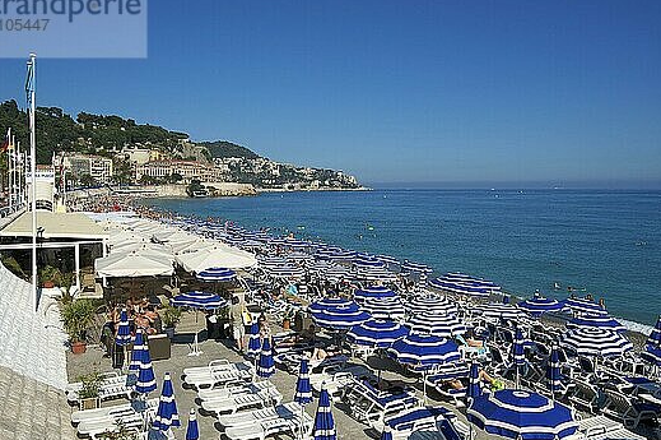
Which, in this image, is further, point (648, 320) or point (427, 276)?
point (427, 276)

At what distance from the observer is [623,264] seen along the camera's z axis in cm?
3605

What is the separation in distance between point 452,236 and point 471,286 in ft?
119

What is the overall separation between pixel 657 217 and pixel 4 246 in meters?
81.6

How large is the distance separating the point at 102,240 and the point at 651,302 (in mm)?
22274

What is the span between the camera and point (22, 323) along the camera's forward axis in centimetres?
1110

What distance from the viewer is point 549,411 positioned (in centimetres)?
592

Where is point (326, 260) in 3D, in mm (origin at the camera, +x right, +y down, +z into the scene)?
(-192, 2084, 30337)

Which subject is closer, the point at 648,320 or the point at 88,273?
the point at 88,273

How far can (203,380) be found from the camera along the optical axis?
9.23 meters

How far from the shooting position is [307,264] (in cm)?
2642

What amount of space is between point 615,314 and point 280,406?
19.5 metres

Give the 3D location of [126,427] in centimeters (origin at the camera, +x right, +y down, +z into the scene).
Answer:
(-250, 255, 733)

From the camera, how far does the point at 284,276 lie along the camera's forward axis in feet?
72.8

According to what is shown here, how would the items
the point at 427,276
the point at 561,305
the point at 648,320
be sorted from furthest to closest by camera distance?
the point at 427,276 → the point at 648,320 → the point at 561,305

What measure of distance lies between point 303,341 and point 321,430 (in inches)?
222

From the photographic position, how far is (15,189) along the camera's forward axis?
126 ft

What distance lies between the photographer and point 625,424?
8.84 metres

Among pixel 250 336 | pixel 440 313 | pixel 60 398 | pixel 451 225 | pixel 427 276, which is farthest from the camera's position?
pixel 451 225

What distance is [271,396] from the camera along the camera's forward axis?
8445mm

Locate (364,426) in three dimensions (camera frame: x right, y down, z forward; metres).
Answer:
(0.47, 2.82, 8.12)

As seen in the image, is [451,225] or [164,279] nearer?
[164,279]

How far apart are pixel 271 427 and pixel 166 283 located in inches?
405
